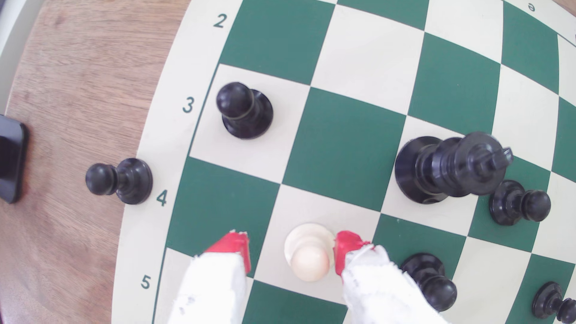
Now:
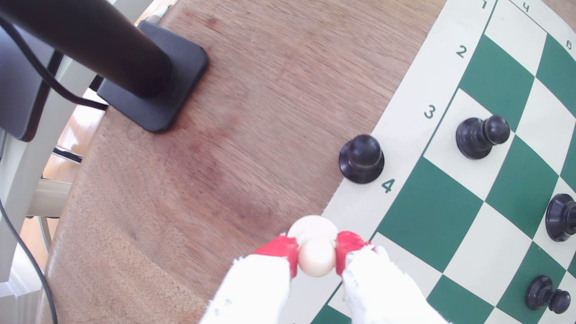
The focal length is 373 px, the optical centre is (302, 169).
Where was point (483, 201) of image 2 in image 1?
[280, 183]
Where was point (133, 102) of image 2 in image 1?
out of view
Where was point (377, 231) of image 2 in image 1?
[167, 247]
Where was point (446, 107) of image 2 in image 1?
[206, 92]
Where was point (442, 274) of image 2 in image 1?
[253, 279]
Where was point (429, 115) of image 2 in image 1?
[188, 109]
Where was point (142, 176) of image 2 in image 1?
[17, 239]
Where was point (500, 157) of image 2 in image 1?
[292, 122]
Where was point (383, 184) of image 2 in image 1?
[158, 198]
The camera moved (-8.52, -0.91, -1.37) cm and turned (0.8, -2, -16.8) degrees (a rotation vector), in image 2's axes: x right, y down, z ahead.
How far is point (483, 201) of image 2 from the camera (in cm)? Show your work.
In image 1: (280, 183)
Lens distortion: too large to triangulate
Depth: about 14.6 cm
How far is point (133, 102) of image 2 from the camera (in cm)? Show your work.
In image 1: out of view, so can't triangulate
Depth: about 15.5 cm
